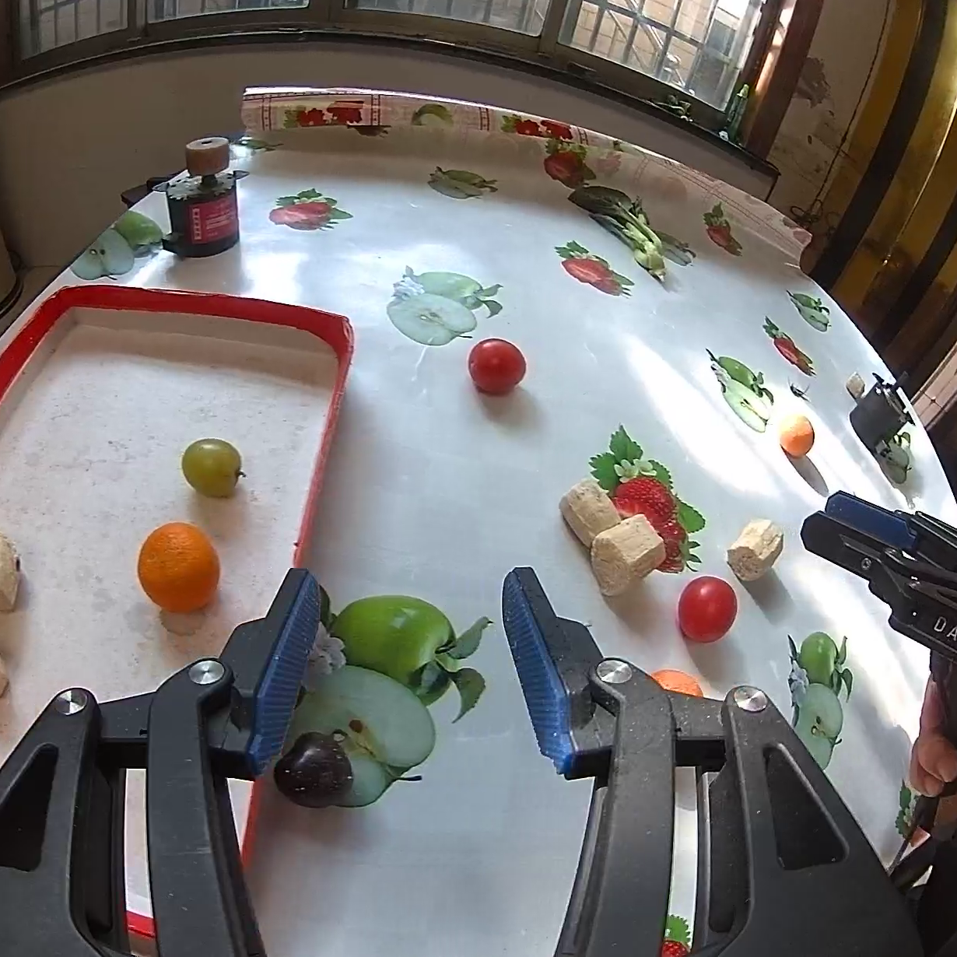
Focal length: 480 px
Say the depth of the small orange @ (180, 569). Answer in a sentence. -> That's 15.9 centimeters.
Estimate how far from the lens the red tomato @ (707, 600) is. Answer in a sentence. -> I'd say 18.8 centimeters.
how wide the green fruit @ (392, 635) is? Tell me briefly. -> Just about 4.4 centimeters.
